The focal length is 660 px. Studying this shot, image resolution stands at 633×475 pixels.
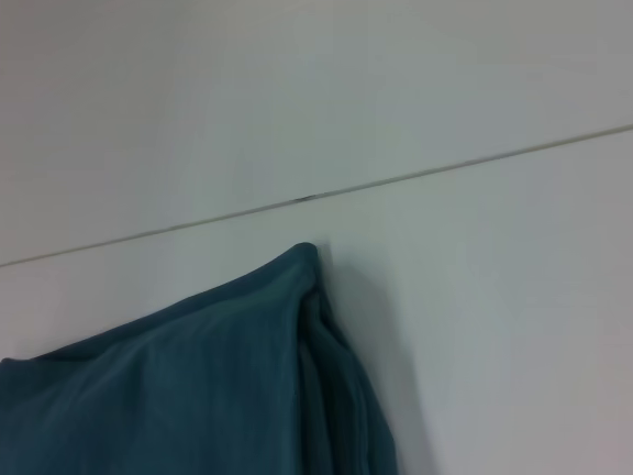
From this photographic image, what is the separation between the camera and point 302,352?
0.374 meters

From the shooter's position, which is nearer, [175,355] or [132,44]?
[175,355]

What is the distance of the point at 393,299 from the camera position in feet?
1.293

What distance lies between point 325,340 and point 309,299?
3.1 centimetres

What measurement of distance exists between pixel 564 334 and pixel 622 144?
11.4cm

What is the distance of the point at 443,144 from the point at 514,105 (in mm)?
49

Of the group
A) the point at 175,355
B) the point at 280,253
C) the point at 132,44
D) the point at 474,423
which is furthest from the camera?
the point at 132,44

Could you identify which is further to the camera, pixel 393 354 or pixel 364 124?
pixel 364 124

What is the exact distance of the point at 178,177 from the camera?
53.4 centimetres

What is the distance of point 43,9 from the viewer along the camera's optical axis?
0.769 meters

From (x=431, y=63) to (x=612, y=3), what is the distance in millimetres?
116

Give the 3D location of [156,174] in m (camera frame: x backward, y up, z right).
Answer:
(-0.549, 0.052, -0.131)

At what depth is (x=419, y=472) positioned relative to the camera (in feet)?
1.125

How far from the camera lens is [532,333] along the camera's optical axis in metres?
0.347

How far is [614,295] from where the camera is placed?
33.7 cm

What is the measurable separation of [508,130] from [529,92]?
28mm

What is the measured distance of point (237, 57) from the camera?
0.565 m

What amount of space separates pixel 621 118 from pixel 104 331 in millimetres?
367

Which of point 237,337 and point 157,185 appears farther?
point 157,185

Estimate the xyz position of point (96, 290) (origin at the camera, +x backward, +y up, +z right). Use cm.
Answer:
(-52.0, -4.1, -17.1)

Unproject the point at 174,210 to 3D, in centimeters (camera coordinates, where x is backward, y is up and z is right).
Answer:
(-52.0, 2.1, -11.1)

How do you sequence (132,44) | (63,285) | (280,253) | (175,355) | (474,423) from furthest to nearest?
(132,44) → (63,285) → (280,253) → (175,355) → (474,423)

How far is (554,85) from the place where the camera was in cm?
40.8
